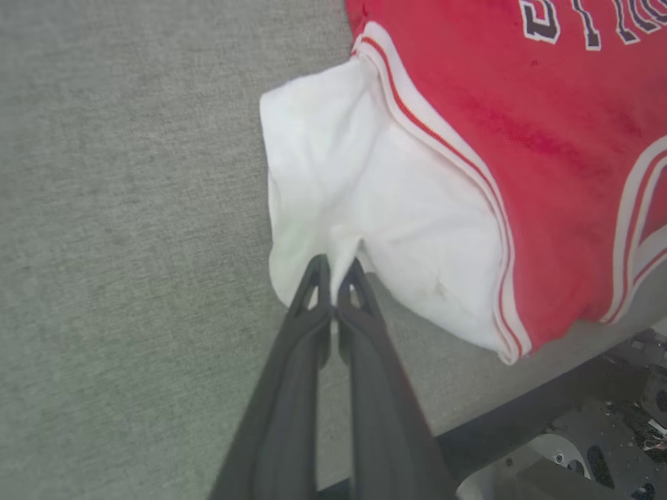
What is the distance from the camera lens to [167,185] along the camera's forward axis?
0.134 m

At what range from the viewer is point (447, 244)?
0.478ft

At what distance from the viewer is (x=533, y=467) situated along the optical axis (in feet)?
1.175

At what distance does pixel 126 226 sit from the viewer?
130 mm

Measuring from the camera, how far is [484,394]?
16.8cm

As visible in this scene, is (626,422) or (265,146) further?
(626,422)

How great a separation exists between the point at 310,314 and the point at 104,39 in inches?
5.67

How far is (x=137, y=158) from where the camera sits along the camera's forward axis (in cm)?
13.2

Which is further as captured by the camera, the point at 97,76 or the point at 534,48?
the point at 534,48

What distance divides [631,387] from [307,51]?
0.519 metres

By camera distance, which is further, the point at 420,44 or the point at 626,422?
the point at 626,422

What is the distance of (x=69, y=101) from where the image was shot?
0.426ft

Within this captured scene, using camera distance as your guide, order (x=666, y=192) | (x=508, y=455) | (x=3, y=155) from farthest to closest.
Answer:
(x=508, y=455), (x=666, y=192), (x=3, y=155)

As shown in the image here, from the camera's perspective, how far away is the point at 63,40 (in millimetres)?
132

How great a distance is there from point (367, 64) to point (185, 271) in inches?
4.58

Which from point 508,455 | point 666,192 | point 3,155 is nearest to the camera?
point 3,155

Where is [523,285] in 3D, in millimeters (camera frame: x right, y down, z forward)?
(88, 16, 153)

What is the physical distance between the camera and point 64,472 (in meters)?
0.124

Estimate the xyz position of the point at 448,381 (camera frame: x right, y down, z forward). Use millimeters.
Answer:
(55, 63, 160)

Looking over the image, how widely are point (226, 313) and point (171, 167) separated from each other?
6.1 cm

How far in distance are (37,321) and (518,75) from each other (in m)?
0.232

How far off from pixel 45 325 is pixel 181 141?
0.274 feet

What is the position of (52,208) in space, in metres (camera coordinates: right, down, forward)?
(-0.103, -0.015, 0.126)
